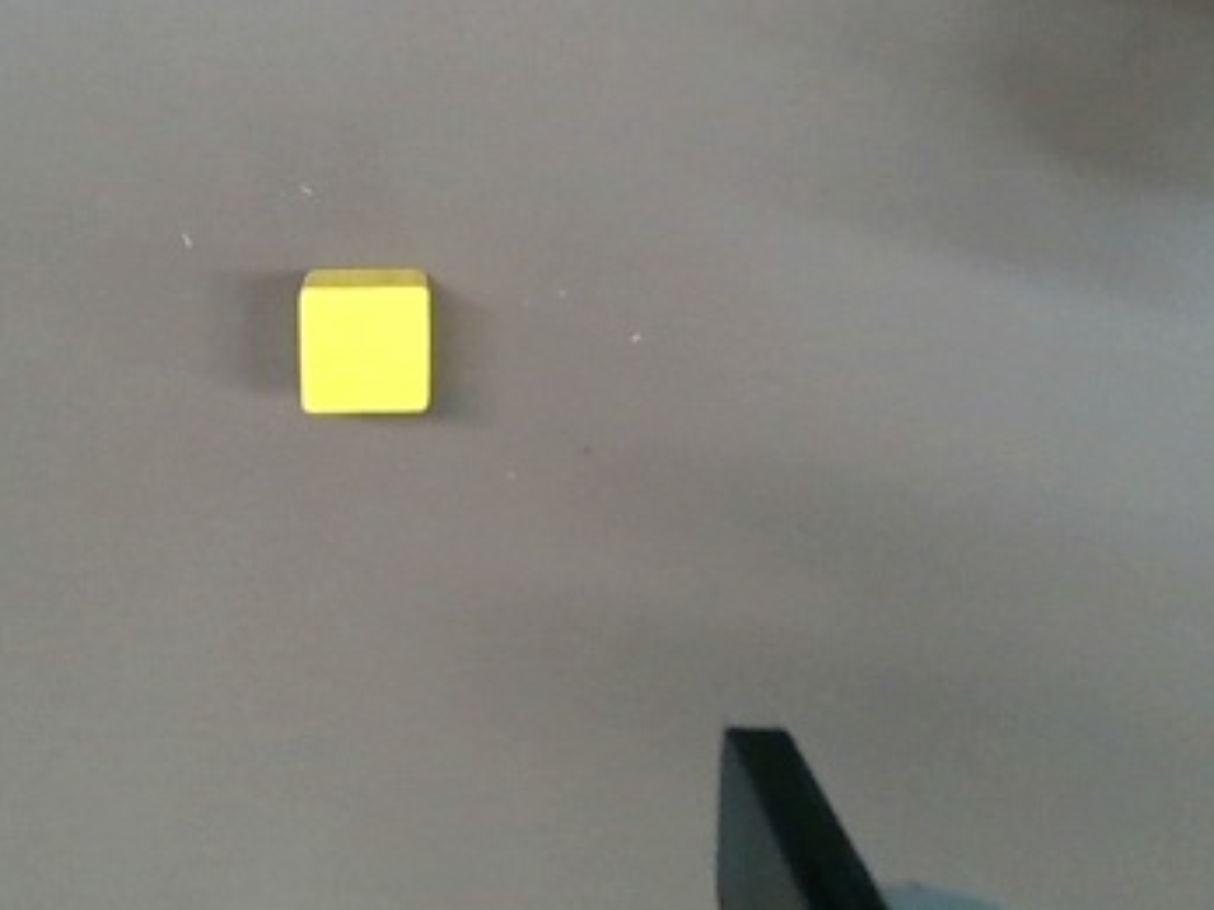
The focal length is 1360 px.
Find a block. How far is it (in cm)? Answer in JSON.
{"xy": [369, 341], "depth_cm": 52.0}
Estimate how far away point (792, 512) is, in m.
0.583
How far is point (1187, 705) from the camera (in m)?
0.596
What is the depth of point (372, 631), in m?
0.591
